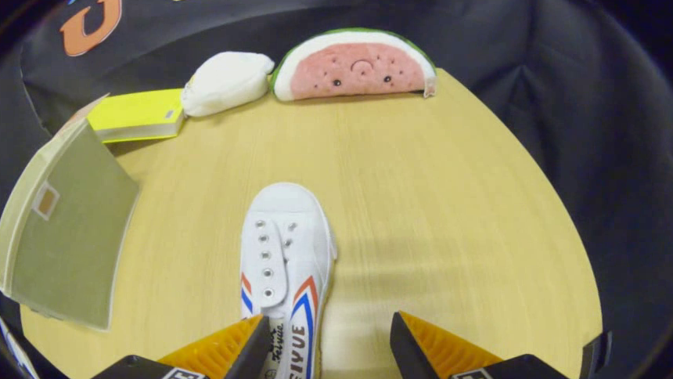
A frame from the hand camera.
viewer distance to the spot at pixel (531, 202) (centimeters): 26.4
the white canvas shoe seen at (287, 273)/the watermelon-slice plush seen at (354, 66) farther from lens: watermelon-slice plush
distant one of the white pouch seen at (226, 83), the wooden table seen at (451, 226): white pouch
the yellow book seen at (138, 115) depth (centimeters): 38.0
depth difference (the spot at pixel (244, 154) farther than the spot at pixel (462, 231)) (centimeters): 10.6
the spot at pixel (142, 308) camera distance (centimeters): 18.6
